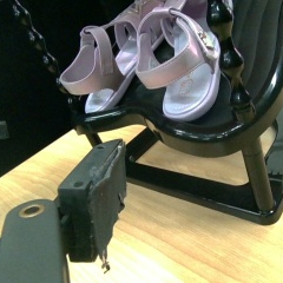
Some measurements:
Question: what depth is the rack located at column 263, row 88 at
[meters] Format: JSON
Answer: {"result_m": 0.175}

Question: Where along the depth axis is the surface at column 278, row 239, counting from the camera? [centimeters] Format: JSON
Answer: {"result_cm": 20.0}

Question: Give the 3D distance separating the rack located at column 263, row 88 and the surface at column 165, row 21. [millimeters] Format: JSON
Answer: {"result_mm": 141}

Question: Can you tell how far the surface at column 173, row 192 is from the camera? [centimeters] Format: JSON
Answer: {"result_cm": 29.6}

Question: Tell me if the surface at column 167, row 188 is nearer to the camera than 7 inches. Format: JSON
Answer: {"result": false}

